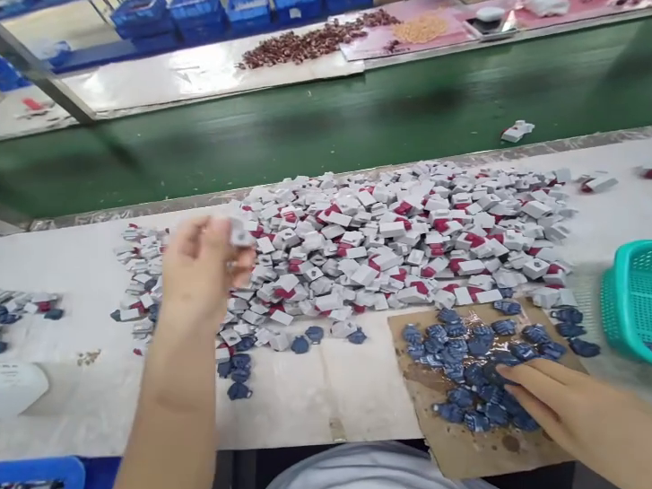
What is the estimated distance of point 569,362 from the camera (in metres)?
0.277

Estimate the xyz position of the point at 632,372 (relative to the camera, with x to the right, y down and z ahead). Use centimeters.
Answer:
(28.3, 15.8, 27.3)

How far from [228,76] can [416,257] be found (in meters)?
0.811

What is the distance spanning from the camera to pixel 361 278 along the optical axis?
0.281 meters

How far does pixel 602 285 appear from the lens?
31.9cm

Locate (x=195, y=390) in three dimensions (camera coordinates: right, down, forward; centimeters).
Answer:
(-9.6, 14.2, 19.5)

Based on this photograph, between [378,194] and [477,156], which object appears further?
[477,156]

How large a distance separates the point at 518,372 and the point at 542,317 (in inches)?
4.21

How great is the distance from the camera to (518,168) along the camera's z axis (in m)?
0.410

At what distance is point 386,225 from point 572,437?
0.246 metres

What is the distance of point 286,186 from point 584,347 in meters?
0.388

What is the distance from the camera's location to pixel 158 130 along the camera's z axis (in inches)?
28.91

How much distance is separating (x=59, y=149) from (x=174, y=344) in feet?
3.055

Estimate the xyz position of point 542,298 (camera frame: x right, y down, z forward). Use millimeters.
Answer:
(217, 73, 297)

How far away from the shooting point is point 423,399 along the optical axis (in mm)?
264

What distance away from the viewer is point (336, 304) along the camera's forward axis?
0.941ft

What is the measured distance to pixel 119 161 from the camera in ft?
2.540

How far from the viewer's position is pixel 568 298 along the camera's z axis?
30.2cm

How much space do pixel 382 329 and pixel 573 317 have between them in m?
0.187
